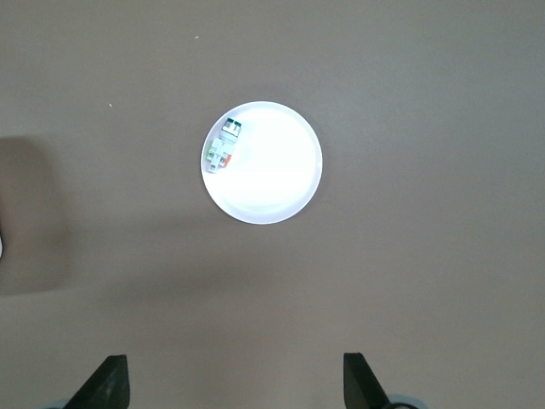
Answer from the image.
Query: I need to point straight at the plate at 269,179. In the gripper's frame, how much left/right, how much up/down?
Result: 30 millimetres right and 87 millimetres up
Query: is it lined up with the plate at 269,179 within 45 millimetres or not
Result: no
